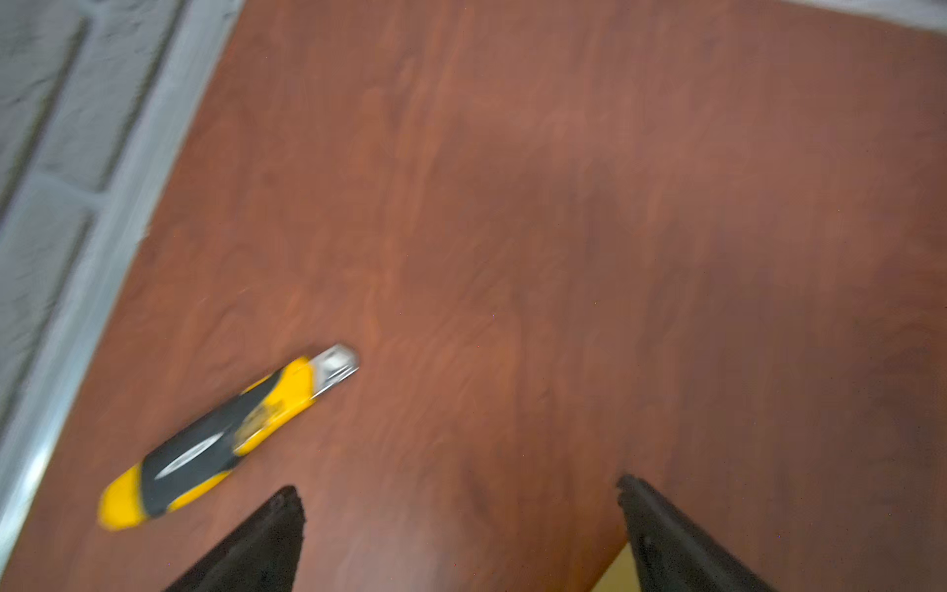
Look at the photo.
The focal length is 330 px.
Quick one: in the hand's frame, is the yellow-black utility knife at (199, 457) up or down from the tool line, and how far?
The gripper should go 2.9 in down.
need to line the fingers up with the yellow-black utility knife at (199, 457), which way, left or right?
Left, no doubt.
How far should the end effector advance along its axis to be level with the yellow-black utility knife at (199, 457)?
2.9 in from the fingertips.
